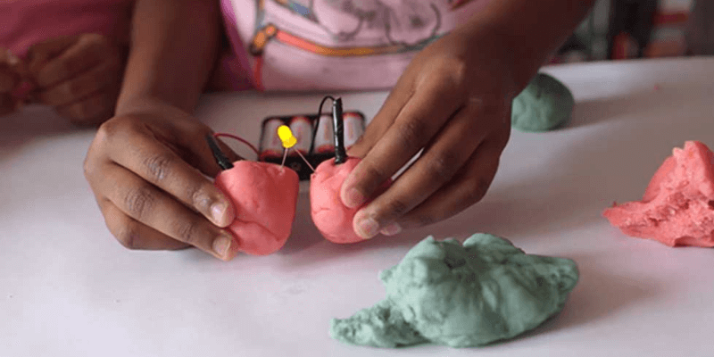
[request] Find out if the aa battery at (270, 139) is farther than 40 in from the camera
(Y/N)
[reply] N
[request] Along the optical axis, what's the offset from the green dough pile at (461, 295) to pixel (386, 29)?
[reply] 9.8 in.
[request] Please determine whether pixel (107, 90) is closer to the camera than pixel (70, 289). (Y/N)
[reply] N
[request] Give me the depth of the red dough lump at (261, 204).
[reply] The camera is 23.4 in from the red dough lump at (261, 204).
[request] Tell me the distance from the camera to pixel (247, 304).
[reply] I'd estimate 23.3 in.
[request] Tell me the distance between the red dough lump at (261, 204) and pixel (386, 29).
[reply] They're about 9.7 in apart.
[request] Not the pixel distance, the real one: how far is the aa battery at (270, 139) from the green dough pile at (461, 295)?
[reply] That's roughly 9.5 in.
